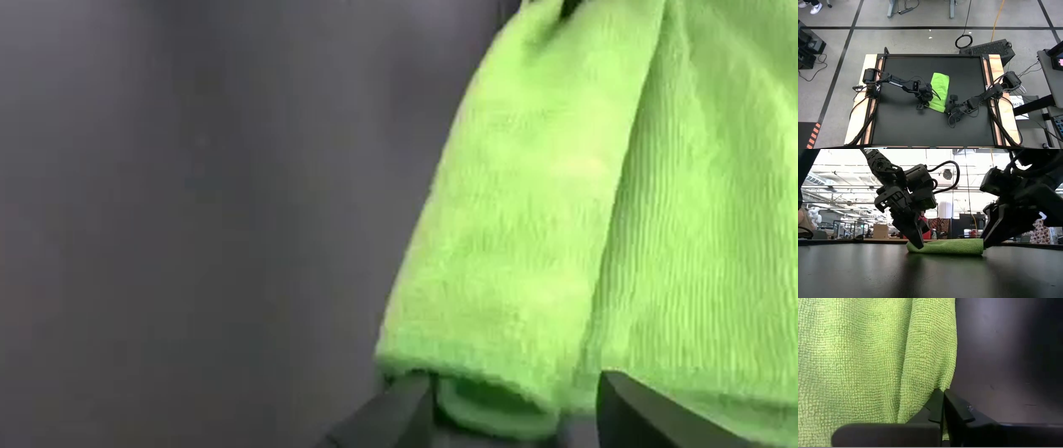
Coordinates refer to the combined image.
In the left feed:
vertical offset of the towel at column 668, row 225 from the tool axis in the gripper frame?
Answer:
up by 2.0 centimetres
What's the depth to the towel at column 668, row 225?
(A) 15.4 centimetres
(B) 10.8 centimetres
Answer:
(A) 15.4 centimetres
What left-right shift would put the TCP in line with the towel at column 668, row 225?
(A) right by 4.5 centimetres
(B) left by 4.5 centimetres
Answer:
(A) right by 4.5 centimetres
